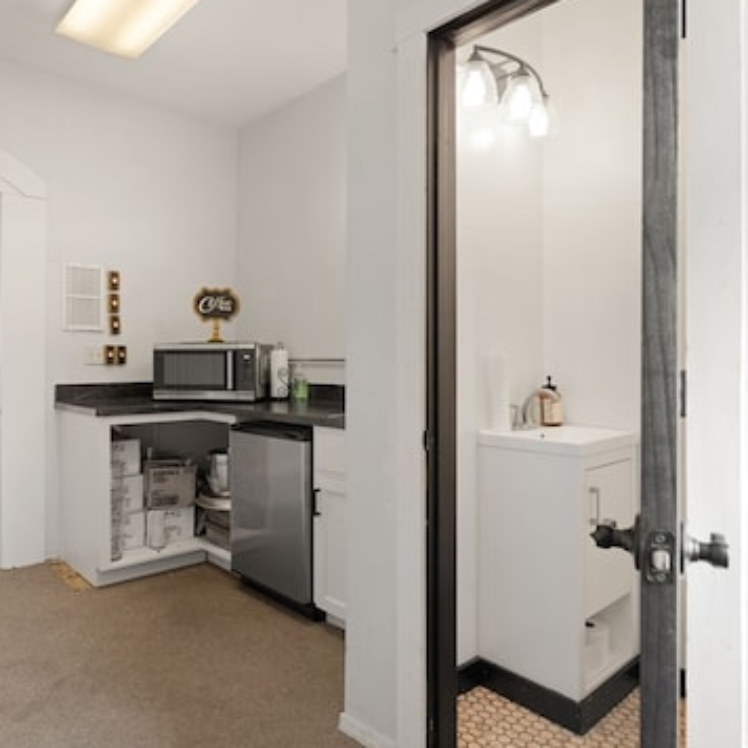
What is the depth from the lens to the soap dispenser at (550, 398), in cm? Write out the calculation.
Edges: (548, 375), (553, 427)
True size parallel to the image plane ≈ 19.9 cm
Size in the image = √((553 − 548)² + (427 − 375)²) = 52 px
Focal length ≈ 610 px
Depth = focal length × true size / size in the image = 610 × 19.9 / 52 = 233.4 cm
